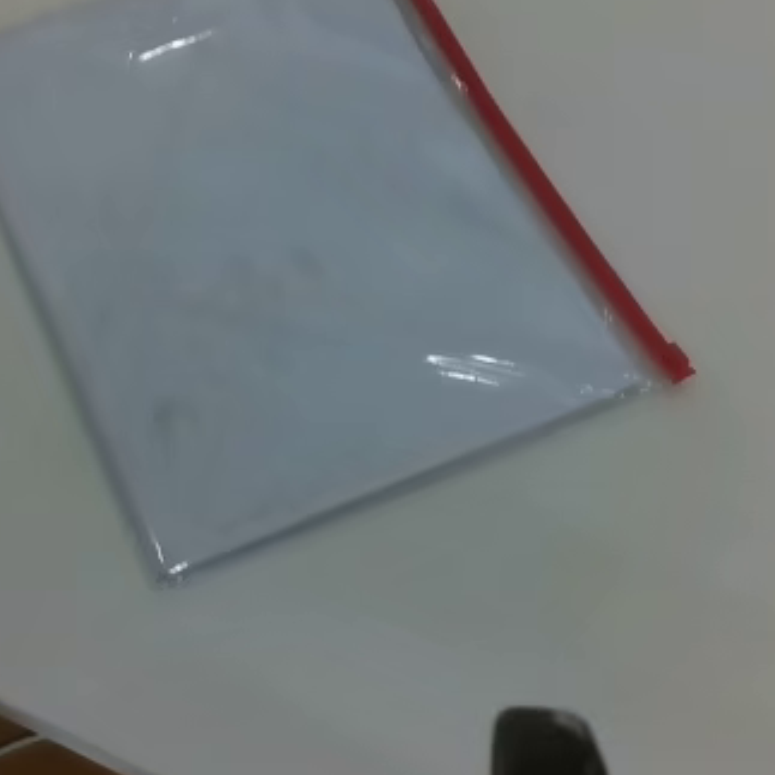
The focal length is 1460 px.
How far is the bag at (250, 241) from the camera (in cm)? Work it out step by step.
True span ≈ 22.7 cm
Edges: (48, 329), (510, 128)
Apparent span = √((510 − 48)² + (329 − 128)²) = 504 px
Distance = focal length × true span / apparent span = 1460 × 22.7 / 504 = 65.8 cm
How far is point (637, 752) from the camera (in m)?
0.513
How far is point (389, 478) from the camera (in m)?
0.571
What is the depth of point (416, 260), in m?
0.626
